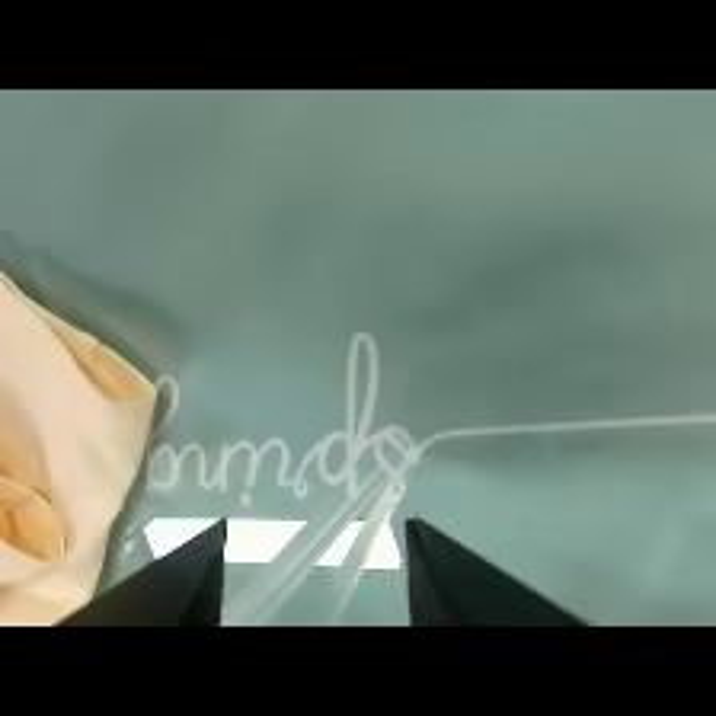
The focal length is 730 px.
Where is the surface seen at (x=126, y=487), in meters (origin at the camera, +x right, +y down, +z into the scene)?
(-0.066, 0.032, 0.263)

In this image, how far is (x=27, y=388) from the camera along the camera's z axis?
0.26 meters

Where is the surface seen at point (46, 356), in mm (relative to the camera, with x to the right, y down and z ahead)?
(-91, -14, 253)

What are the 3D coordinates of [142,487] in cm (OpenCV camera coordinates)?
(-6.2, 3.3, 27.0)

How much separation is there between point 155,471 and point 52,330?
6.0cm

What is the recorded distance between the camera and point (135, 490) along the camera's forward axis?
0.894 ft

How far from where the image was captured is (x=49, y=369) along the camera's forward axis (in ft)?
0.84

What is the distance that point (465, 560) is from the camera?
0.535ft

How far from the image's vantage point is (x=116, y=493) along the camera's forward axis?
26.6cm

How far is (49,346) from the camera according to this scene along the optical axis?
0.822 feet

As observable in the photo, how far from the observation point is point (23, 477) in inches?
11.11

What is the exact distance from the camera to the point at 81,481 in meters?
0.27

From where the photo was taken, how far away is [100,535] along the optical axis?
279 millimetres

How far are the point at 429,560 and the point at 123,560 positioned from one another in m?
0.17
